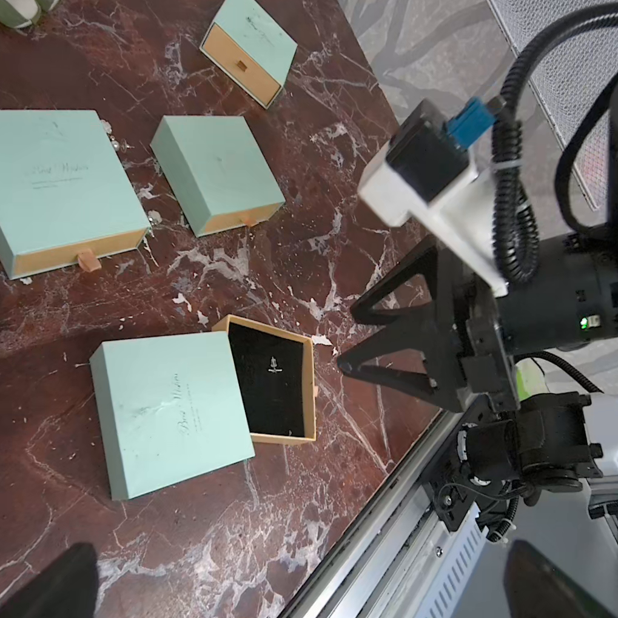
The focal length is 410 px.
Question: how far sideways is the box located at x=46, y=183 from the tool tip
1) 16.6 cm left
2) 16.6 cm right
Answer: 1) 16.6 cm left

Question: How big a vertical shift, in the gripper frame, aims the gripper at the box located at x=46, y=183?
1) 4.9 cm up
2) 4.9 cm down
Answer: 1) 4.9 cm up

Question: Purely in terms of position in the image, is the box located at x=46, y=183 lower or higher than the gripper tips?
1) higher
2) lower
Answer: 1) higher

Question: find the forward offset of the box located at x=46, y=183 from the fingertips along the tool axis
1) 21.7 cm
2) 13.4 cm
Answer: 1) 21.7 cm

